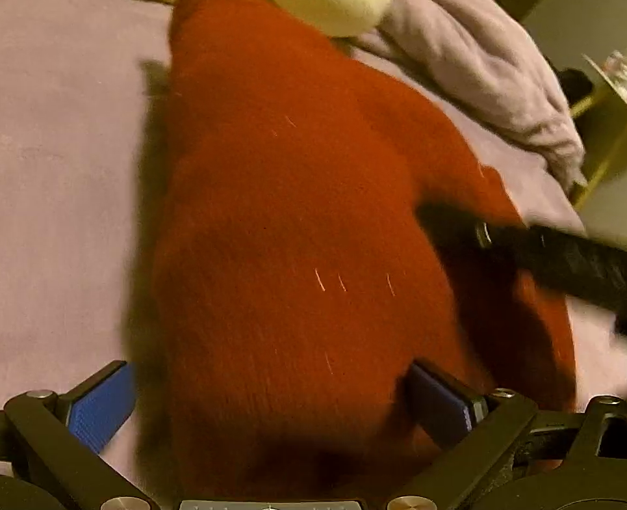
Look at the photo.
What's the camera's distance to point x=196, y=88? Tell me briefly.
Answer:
The image puts point x=196, y=88 at a depth of 20.6 centimetres.
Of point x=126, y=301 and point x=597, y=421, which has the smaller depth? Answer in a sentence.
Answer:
Between point x=126, y=301 and point x=597, y=421, the lens is nearest to point x=597, y=421.
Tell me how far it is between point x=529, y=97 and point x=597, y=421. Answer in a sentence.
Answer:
The actual distance between point x=529, y=97 and point x=597, y=421 is close to 66.9 centimetres.
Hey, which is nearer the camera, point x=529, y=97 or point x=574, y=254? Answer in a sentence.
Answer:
Weighing point x=529, y=97 against point x=574, y=254 for camera distance, the nearer is point x=574, y=254.
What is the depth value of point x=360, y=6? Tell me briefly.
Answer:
The distance between the lens and point x=360, y=6 is 47.4 centimetres.
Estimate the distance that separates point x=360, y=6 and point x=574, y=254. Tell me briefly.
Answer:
The distance separating point x=360, y=6 and point x=574, y=254 is roughly 42.2 centimetres.
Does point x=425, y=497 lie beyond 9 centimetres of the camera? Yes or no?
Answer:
No
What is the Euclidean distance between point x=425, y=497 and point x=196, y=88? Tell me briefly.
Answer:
From point x=425, y=497 to point x=196, y=88 it is 19.2 centimetres.
